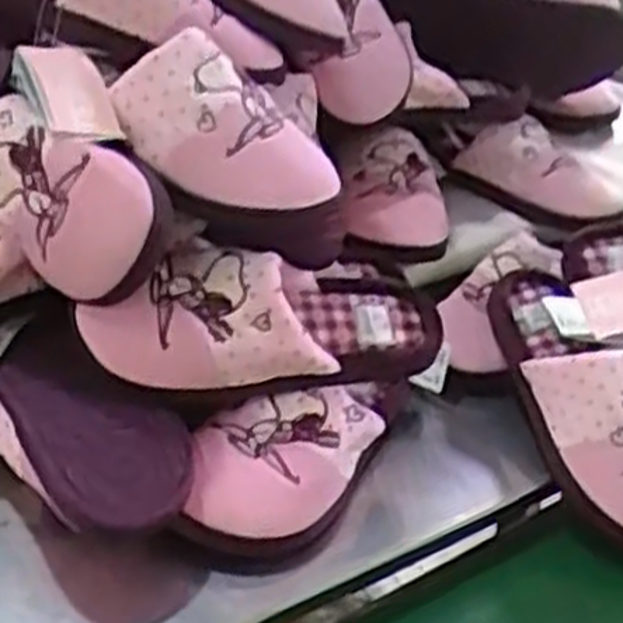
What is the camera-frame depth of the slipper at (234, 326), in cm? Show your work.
Edges: (88, 353), (434, 302)
Real size across the view ~ 22.6 cm
Size in the image = sqrt((434 - 88)**2 + (353 - 302)**2) = 350 px
Focal length ~ 1070 px
Depth = focal length * real size / size in the image = 1070 * 22.6 / 350 = 69.1 cm
